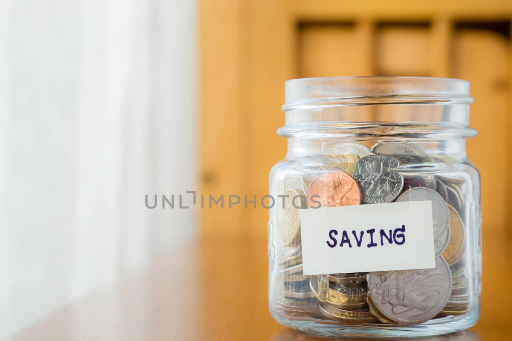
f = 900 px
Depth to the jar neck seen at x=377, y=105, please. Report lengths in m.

0.319 meters

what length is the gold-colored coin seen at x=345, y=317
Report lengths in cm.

2.0 centimeters

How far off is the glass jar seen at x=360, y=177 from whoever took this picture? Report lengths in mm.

307 millimeters

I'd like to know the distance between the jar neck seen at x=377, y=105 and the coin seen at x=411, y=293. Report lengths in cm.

6.7 centimeters

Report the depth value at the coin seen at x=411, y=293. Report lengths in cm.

30.5 centimeters

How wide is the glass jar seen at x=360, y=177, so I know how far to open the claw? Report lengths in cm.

7.3 centimeters

